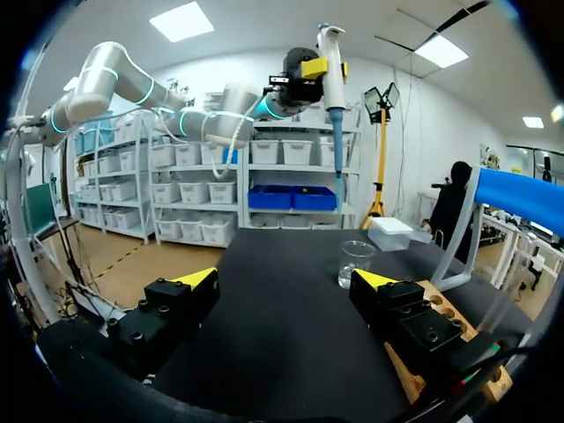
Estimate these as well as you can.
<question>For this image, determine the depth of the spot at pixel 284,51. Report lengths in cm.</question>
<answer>187.5 centimeters.</answer>
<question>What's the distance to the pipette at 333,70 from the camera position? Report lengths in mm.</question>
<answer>182 millimeters.</answer>
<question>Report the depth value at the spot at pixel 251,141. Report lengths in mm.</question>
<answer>1701 millimeters.</answer>
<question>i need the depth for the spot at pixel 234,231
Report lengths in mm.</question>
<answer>2079 millimeters.</answer>
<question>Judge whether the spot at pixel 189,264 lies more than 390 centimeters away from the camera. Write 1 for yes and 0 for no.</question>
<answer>0</answer>
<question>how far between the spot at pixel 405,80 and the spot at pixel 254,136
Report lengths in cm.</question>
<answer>246.5 centimeters.</answer>
